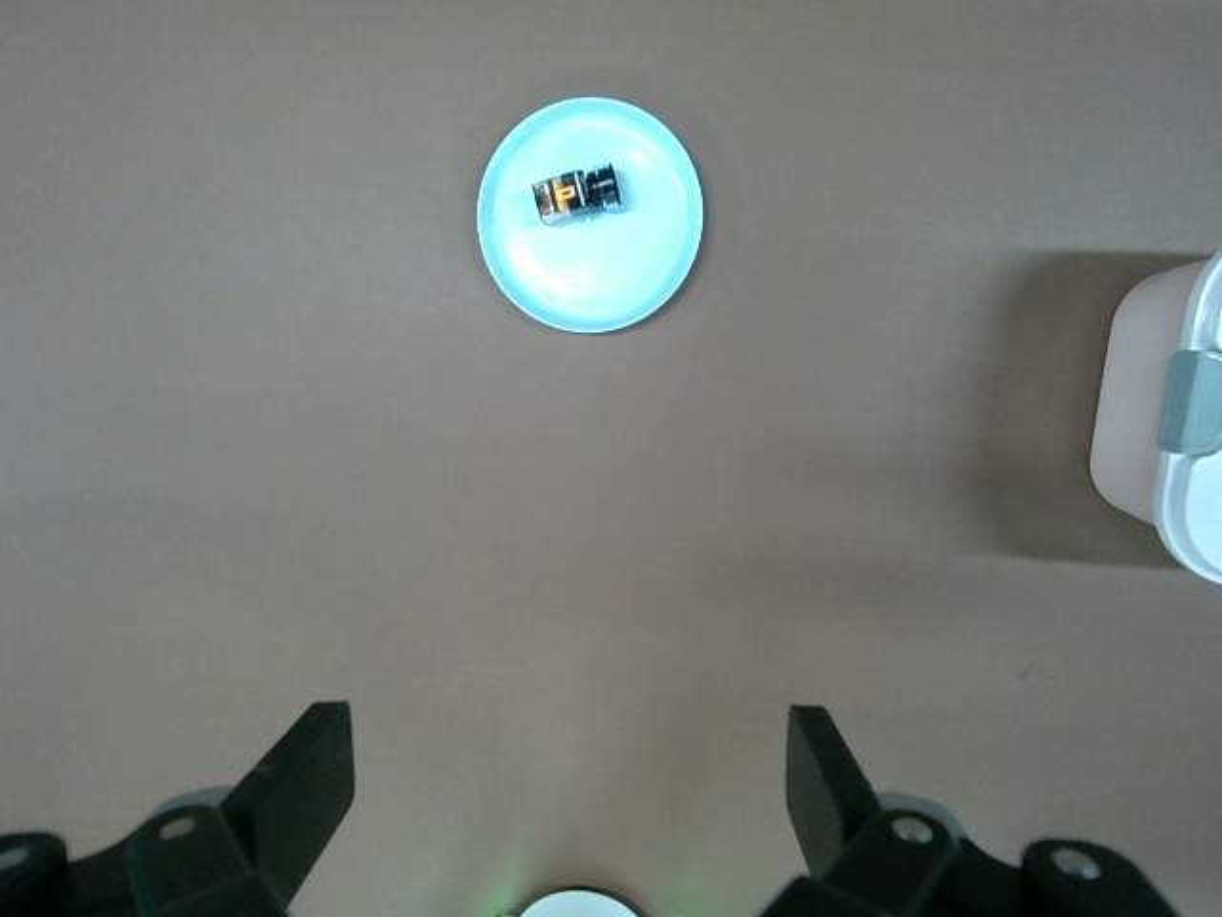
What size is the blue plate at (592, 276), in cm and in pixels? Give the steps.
Actual size ~ 18.4 cm
Edge pixels: (589, 98), (589, 331)
Apparent size = 331 - 98 = 233 px
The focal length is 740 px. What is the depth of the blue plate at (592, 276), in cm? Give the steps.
Depth = focal length * actual size / apparent size = 740 * 18.4 / 233 = 58.4 cm
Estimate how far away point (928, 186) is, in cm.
59.4
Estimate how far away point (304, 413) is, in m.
0.665
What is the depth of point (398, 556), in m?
0.681
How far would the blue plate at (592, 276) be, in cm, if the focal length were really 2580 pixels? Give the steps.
Depth = focal length * actual size / apparent size = 2580 * 18.4 / 233 = 203.7 cm
